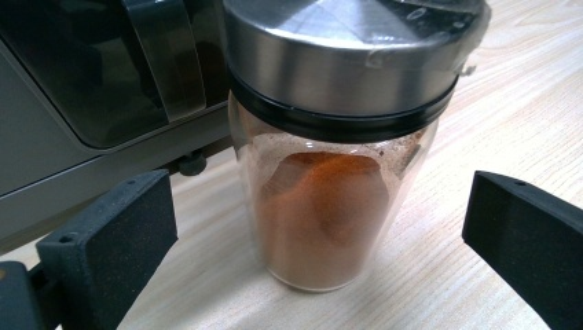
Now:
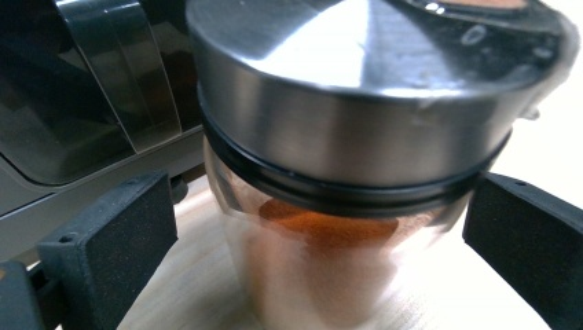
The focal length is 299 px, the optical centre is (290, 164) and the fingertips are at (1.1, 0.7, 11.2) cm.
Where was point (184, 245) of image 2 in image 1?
[204, 208]
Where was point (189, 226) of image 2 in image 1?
[208, 192]
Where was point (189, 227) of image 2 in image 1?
[208, 193]
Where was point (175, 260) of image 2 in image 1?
[195, 220]
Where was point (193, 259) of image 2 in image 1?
[211, 220]
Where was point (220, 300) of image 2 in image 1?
[234, 254]
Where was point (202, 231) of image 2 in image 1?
[220, 197]
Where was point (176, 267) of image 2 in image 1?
[196, 226]
